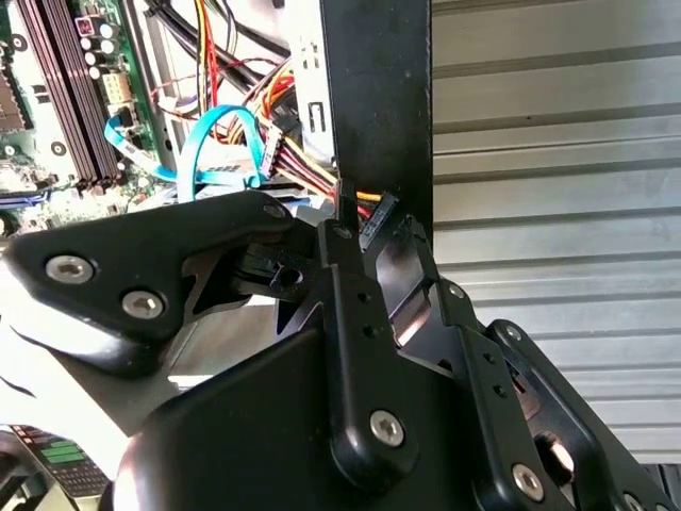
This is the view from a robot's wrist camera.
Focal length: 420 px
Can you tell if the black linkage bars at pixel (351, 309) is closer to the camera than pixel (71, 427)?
No
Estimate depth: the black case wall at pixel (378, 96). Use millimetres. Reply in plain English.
From the lens, the black case wall at pixel (378, 96) is about 146 millimetres away.
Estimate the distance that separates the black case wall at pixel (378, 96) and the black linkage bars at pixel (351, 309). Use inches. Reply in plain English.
Measured in 3D, the distance from the black case wall at pixel (378, 96) to the black linkage bars at pixel (351, 309) is 3.5 inches.
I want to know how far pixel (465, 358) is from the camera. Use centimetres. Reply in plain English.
In this image, the depth of pixel (465, 358) is roughly 9.1 centimetres.
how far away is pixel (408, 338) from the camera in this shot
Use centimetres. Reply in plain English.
Along the camera's viewing axis, pixel (408, 338) is 11.7 centimetres out.
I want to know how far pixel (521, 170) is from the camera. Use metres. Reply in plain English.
Seen from the camera, pixel (521, 170) lies at a depth of 0.325 metres.
